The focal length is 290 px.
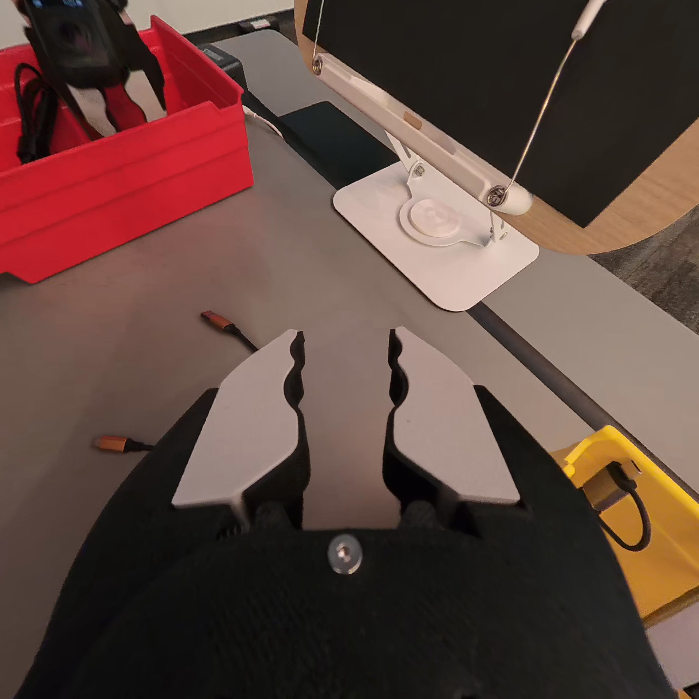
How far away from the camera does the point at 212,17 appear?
80.96 inches

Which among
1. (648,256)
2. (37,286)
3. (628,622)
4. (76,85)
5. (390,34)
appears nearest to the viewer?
(628,622)

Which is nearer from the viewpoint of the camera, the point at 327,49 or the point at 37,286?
the point at 327,49

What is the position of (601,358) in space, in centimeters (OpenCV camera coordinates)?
(25.2, 0.9, 29.3)

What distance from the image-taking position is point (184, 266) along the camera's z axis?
0.323 m

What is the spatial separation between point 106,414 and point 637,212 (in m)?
0.394

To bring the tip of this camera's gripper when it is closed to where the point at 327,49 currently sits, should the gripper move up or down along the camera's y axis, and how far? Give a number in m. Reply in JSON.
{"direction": "up", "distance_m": 0.242}

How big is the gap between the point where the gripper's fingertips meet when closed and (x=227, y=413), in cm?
7.4

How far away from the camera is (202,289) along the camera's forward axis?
1.018 feet

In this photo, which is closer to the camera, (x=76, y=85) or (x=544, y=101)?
(x=544, y=101)

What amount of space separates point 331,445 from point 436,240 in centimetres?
25.7

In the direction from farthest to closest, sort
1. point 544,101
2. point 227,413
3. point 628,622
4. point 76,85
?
point 76,85
point 544,101
point 227,413
point 628,622

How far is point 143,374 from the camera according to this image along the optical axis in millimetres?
269

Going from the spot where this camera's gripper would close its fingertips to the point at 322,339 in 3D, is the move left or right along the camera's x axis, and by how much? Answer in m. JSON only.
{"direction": "left", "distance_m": 0.026}

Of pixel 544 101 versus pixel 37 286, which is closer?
pixel 544 101

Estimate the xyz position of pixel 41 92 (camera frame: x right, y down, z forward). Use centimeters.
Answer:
(-34.3, -28.6, 32.7)

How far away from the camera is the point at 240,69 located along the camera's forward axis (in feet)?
1.339

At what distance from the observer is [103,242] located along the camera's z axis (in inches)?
12.35

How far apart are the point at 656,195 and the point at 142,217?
0.421 meters

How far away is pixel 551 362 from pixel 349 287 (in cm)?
21.6

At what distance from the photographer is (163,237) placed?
1.112 ft

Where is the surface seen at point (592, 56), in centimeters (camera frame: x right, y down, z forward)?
(11.9, -14.4, 14.4)

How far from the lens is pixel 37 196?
24.9 centimetres

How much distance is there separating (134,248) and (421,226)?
0.330 m

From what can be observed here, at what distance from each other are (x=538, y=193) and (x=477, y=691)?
0.220 meters

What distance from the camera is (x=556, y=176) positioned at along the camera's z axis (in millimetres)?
169

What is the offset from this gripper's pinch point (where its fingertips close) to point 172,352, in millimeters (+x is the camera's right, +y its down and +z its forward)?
(-167, 10, 133)
